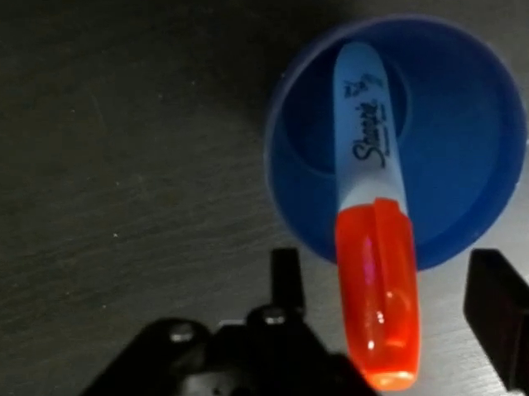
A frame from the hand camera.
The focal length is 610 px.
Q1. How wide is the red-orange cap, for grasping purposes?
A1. Approx. 1.9 centimetres.

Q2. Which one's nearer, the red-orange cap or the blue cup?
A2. The red-orange cap.

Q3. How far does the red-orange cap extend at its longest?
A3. Approx. 5.0 centimetres.

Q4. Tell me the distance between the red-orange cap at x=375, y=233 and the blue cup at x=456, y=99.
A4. Approx. 6.9 centimetres.

